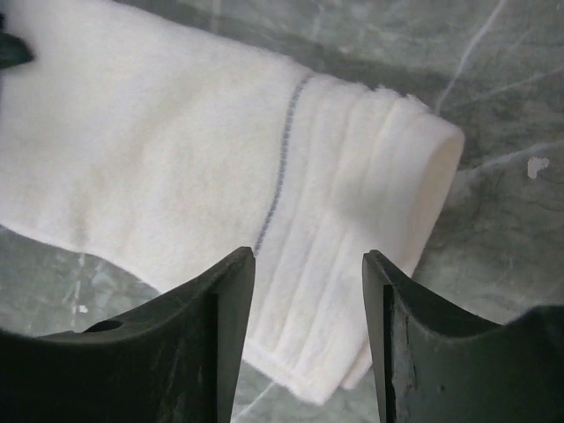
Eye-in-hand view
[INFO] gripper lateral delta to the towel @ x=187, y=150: left: 7 cm
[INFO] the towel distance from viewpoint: 21 cm
